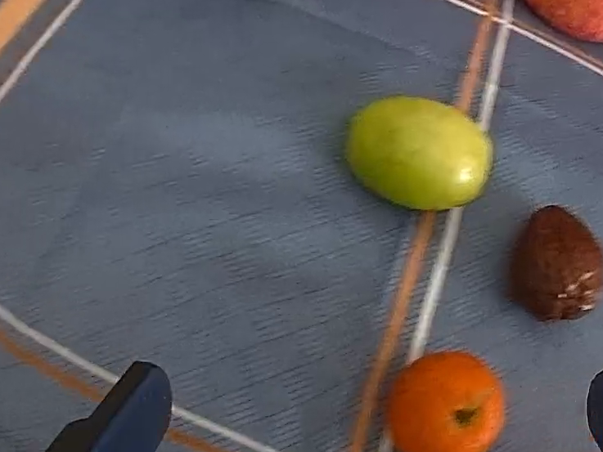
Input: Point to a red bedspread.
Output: I can't spot any red bedspread.
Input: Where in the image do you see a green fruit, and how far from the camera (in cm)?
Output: (418, 153), 16.1 cm
